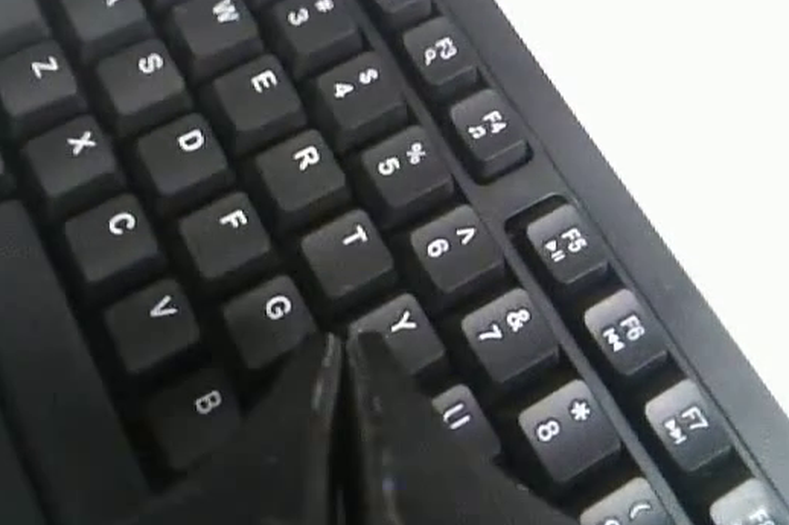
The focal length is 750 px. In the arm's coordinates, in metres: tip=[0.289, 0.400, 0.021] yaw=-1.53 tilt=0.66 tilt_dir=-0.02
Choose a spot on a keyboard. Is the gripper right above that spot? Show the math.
Keyboard: at (183, 128)
Where the gripper would land: (335, 429)
Gap right in the image ~ -0.032 m
Gap up in the image ~ 0.057 m
Image right, in the arm's axes = (cos(yaw), sin(yaw)) = (cos(-1.53), sin(-1.53)) = (0.041, -0.999)
Image up, in the arm's axes = (-sin(yaw), cos(yaw)) = (0.999, 0.041)
Move = gap right * image right + gap up * image up = -0.032 * (0.041, -0.999) + 0.057 * (0.999, 0.041) = (0.056, 0.034) m
New position = tip + move = (0.289, 0.400) + (0.056, 0.034) = (0.345, 0.434) m
Length of the move = sqrt(0.056**2 + 0.034**2) = 0.066 m
Lined up (within 0.02 m)? 0.066 >= 0.02, so no
